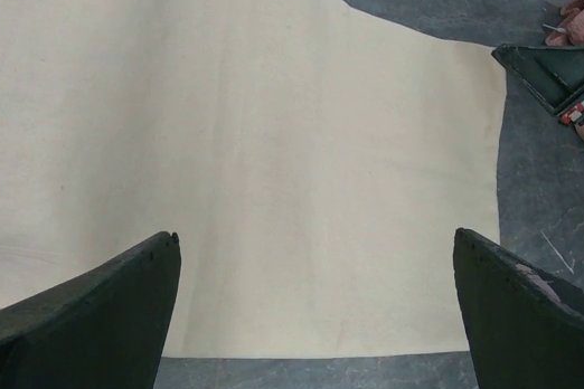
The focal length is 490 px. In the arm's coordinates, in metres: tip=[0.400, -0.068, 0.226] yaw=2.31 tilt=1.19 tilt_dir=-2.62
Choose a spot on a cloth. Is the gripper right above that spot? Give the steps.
Cloth: pixel (116, 84)
Where the gripper would land: (167, 276)
Offset right in the picture: about -0.045 m
Offset up in the picture: about 0.129 m
Picture right, in the arm's axes = (cos(yaw), sin(yaw)) = (cos(2.31), sin(2.31)) = (-0.674, 0.739)
Picture up, in the arm's axes = (-sin(yaw), cos(yaw)) = (-0.739, -0.674)
Move = offset right * picture right + offset up * picture up = -0.045 * (-0.674, 0.739) + 0.129 * (-0.739, -0.674) = (-0.065, -0.120) m
Goal = tip + move = (0.400, -0.068) + (-0.065, -0.120) = (0.335, -0.188) m
Distance to move = sqrt((-0.065)^2 + (-0.120)^2) = 0.136 m
Lined up (within 0.02 m)? 0.136 >= 0.02, so no
